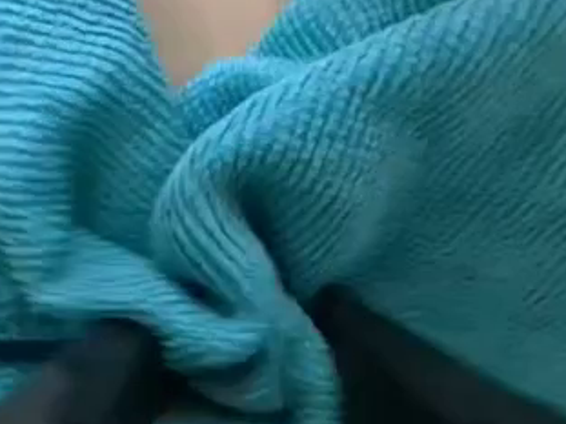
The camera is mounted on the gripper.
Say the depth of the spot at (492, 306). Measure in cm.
11

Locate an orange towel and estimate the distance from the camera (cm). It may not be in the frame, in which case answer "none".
none

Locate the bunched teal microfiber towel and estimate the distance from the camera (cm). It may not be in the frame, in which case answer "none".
(368, 155), 9 centimetres

